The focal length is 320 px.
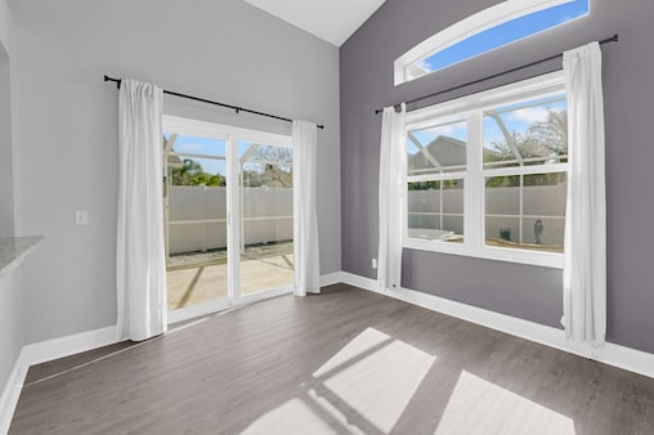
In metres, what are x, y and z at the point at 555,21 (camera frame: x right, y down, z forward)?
(2.04, -1.75, 2.52)

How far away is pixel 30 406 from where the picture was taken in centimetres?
218

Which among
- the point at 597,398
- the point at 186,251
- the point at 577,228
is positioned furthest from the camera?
the point at 186,251

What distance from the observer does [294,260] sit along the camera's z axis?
13.7 feet

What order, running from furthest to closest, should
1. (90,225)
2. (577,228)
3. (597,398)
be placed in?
(90,225), (577,228), (597,398)

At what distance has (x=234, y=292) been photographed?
3.76 meters

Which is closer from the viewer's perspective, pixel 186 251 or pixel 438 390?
pixel 438 390

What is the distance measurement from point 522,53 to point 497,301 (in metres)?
2.28

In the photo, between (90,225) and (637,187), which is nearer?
(637,187)

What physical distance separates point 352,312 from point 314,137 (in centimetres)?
222

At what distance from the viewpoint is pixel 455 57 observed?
3281 mm

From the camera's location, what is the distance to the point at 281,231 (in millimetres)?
4221

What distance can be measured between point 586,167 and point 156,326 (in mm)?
3798

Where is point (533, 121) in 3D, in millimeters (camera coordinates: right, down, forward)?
(1889, -877, 2645)

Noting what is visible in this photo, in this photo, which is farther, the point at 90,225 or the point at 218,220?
the point at 218,220

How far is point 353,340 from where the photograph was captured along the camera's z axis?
282 cm

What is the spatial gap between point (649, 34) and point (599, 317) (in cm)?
203

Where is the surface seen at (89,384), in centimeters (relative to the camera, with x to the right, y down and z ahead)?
(-158, 111, 238)

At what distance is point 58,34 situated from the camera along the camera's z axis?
2679 millimetres

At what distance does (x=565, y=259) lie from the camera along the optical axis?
2.28m

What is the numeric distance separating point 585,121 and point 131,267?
3.84m

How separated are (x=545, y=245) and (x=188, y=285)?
3.55 metres

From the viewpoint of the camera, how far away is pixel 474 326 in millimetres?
2997
